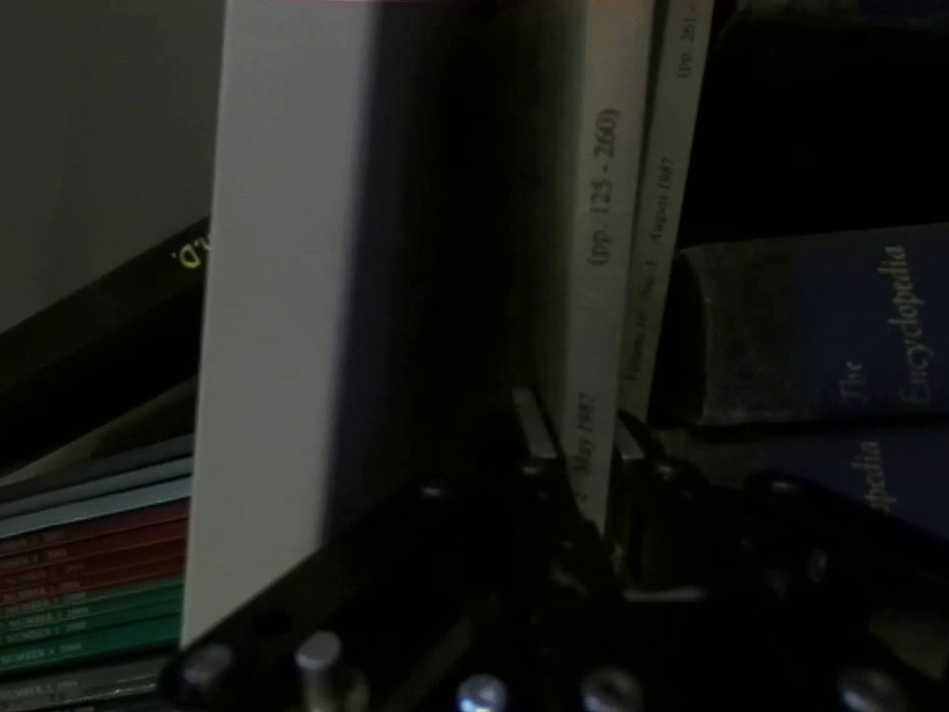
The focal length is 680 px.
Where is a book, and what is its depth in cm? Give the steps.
Position in the image: (897, 319)
Opposite edges: (860, 231), (869, 416)
Span in the image = √((869 - 860)² + (416 - 231)²) = 185 px
True span ≈ 4.6 cm
Distance = focal length × true span / span in the image = 680 × 4.6 / 185 = 16.9 cm
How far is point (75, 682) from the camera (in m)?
0.277
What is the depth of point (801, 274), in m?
0.167
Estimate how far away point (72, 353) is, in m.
0.188
